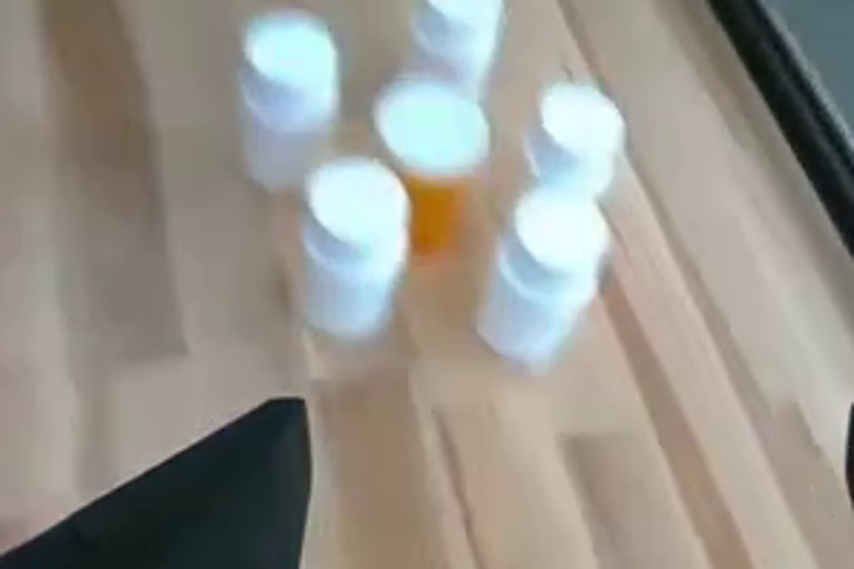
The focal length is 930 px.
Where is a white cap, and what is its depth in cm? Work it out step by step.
Location: (427, 119)
Edge pixels: (378, 104), (483, 157)
Apparent size = sqrt((483 - 378)^2 + (157 - 104)^2) = 118 px
Actual size ≈ 4.6 cm
Depth = focal length * actual size / apparent size = 930 * 4.6 / 118 = 36.3 cm
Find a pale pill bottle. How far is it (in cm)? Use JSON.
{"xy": [288, 70], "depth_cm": 35.8}
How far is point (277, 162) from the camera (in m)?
0.39
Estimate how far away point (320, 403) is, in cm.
36.3
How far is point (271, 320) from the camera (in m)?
0.38
